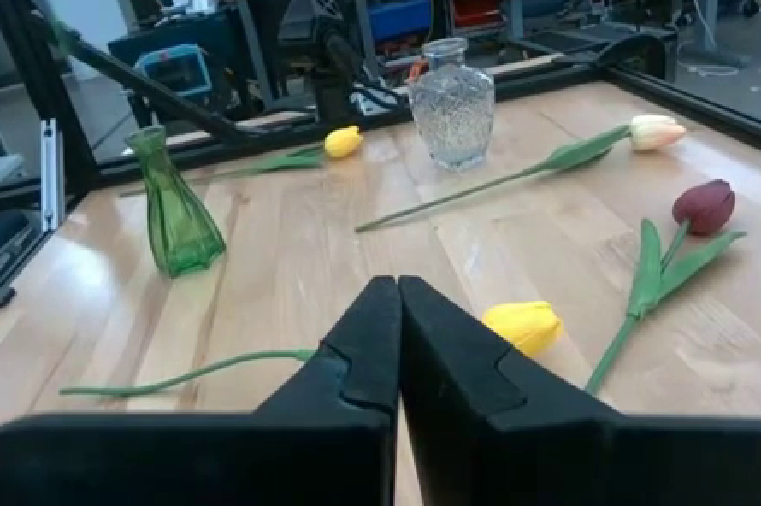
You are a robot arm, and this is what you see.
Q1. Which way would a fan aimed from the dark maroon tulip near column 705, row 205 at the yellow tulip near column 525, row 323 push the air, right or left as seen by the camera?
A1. left

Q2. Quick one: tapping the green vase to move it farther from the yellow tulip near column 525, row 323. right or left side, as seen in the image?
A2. right

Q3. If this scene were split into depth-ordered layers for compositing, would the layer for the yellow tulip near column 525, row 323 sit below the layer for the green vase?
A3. no

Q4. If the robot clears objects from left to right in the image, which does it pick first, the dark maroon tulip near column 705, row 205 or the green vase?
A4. the green vase

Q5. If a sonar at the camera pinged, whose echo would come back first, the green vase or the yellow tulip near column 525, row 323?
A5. the yellow tulip

